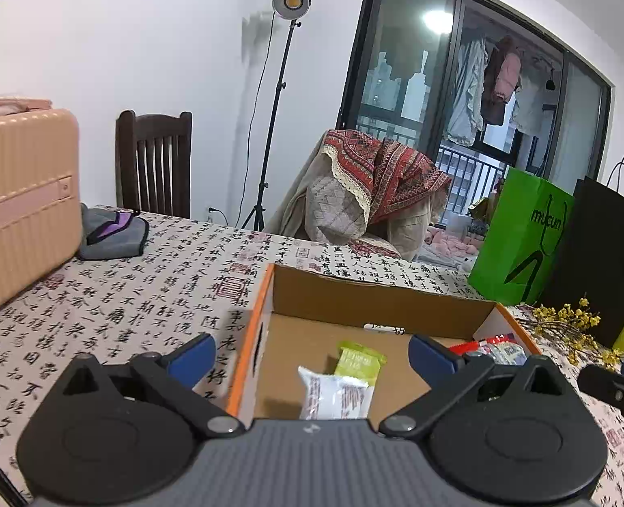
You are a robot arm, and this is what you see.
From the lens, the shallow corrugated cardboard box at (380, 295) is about 37.3 cm away.
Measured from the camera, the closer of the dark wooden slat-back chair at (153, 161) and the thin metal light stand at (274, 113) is the dark wooden slat-back chair.
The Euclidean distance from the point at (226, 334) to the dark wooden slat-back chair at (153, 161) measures 72.4 cm.
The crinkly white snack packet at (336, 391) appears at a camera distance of 22.4 cm.
